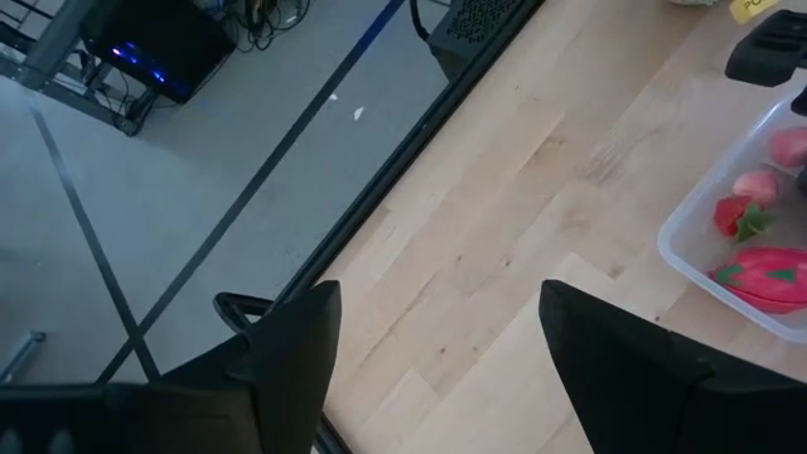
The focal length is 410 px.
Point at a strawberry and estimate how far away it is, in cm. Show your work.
Pixel: (740, 220)
Edges: (720, 200), (755, 233)
Apparent span = √((755 − 720)² + (233 − 200)²) = 48 px
Actual span ≈ 3.7 cm
Depth = focal length × actual span ÷ apparent span = 410 × 3.7 ÷ 48 = 31.6 cm
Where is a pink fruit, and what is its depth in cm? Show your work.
Pixel: (786, 145)
Edges: (788, 129), (788, 167)
Apparent span = 167 − 129 = 38 px
Actual span ≈ 3.0 cm
Depth = focal length × actual span ÷ apparent span = 410 × 3.0 ÷ 38 = 32.4 cm
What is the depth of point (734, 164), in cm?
32.6
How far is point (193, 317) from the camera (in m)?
1.769
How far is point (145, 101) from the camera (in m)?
2.321
